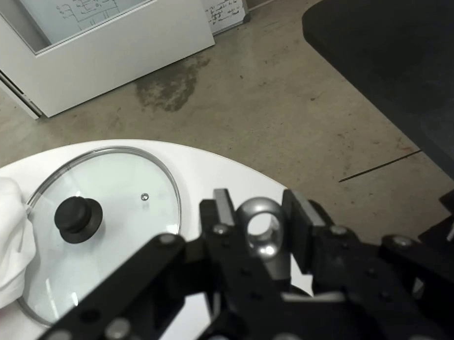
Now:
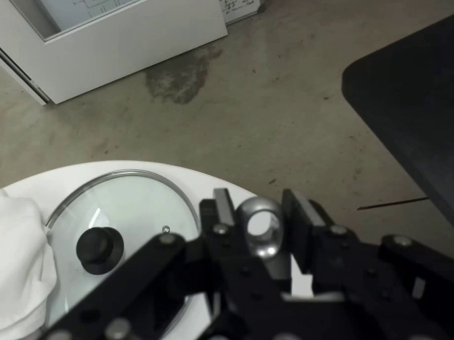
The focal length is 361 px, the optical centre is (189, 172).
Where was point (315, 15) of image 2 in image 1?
[299, 22]
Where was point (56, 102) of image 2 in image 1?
[48, 115]
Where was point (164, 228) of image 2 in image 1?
[143, 196]
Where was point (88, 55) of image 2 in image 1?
[78, 67]
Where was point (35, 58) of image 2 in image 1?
[26, 72]
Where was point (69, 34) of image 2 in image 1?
[59, 47]
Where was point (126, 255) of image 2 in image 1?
[106, 227]
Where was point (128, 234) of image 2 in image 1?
[109, 207]
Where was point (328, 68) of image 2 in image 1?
[314, 71]
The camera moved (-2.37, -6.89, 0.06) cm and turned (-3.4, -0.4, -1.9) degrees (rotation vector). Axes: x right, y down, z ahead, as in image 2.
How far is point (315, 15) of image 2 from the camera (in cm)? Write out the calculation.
Match in image 1: (299, 22)
Lens distortion: small
Corrected for the turn = (299, 22) rotated by (3.4, 0.4, 1.9) degrees = (310, 0)
Shift in y = 0 - 15 = -15 px
Pixels from centre = 0 - 172 = -172 px
Depth = (focal length · move down - pixels from centre · move ahead) / shift = (361 · (-6.89) - (-172) · 0.06) / (-15) = (-2487.29 - (-10.32)) / (-15) = -2476.97 / (-15) = 165.1 cm
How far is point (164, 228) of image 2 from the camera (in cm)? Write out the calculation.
Match in image 1: (143, 196)
Lens distortion: small
Corrected for the turn = (143, 196) rotated by (3.4, 0.4, 1.9) degrees = (145, 173)
Shift in y = 173 - 228 = -55 px
Pixels from centre = 173 - 172 = 1 px
Depth = (focal length · move down - pixels from centre · move ahead) / shift = (361 · (-6.89) - 1 · 0.06) / (-55) = (-2487.29 - 0.06) / (-55) = -2487.35 / (-55) = 45.2 cm
